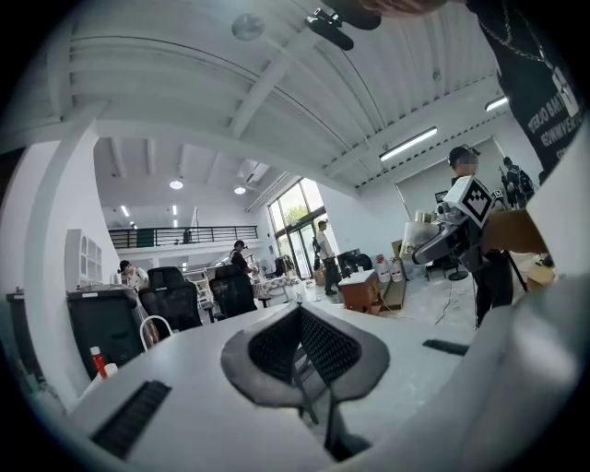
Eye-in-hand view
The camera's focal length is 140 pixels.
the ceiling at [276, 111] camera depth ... 1.29m
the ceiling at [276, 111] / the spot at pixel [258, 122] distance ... 0.24m
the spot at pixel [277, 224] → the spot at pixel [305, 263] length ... 2.54m
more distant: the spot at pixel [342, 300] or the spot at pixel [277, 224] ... the spot at pixel [277, 224]
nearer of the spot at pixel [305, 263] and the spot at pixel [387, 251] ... the spot at pixel [387, 251]
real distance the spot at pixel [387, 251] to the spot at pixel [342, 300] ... 2.14m
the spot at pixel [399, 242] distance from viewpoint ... 3.40m
